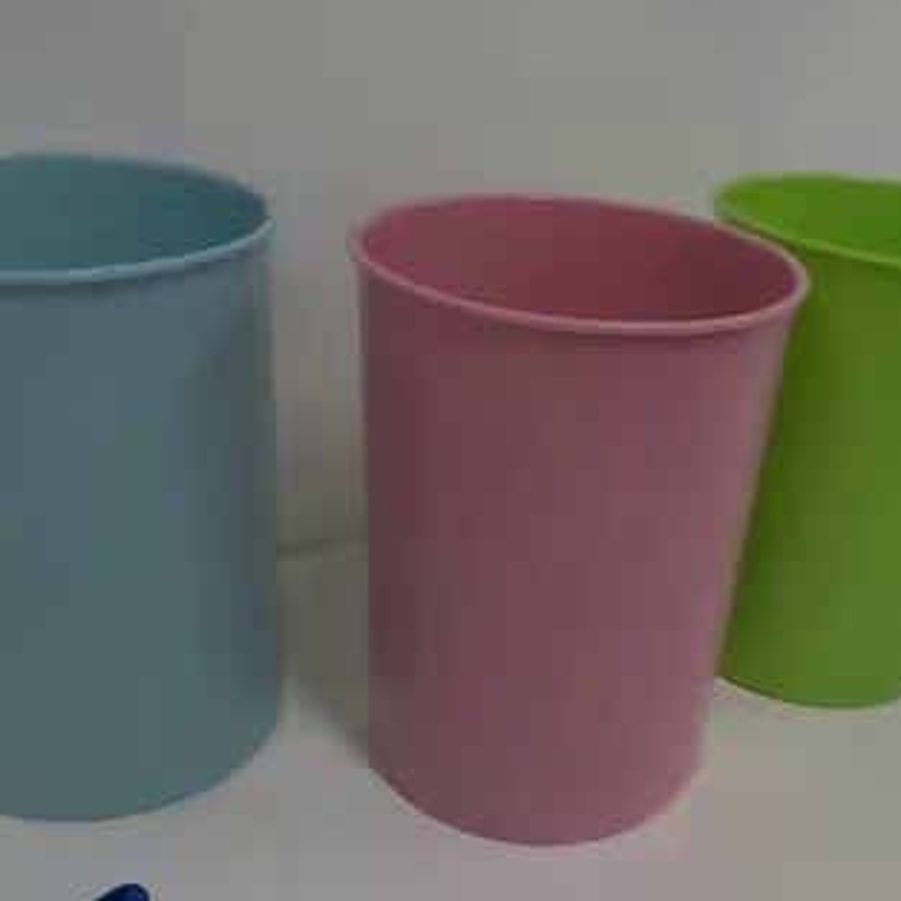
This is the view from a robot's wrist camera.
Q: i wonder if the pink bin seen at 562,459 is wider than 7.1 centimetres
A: yes
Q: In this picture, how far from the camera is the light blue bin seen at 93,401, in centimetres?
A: 36.0
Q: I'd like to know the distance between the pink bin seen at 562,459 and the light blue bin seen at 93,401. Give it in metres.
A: 0.151
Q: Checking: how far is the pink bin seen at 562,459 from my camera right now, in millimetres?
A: 365
